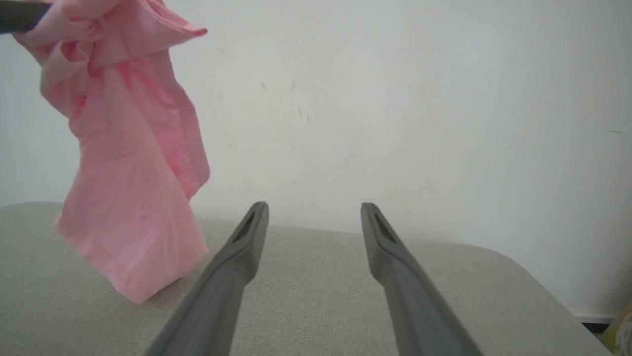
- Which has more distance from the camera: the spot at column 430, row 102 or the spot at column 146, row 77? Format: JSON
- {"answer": "spot at column 430, row 102"}
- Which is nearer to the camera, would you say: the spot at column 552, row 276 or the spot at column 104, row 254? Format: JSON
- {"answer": "spot at column 104, row 254"}
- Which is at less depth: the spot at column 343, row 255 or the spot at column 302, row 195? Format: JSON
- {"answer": "spot at column 343, row 255"}
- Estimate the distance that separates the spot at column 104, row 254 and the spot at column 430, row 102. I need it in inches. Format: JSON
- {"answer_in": 21.8}
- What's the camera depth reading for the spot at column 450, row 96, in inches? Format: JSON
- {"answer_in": 18.4}
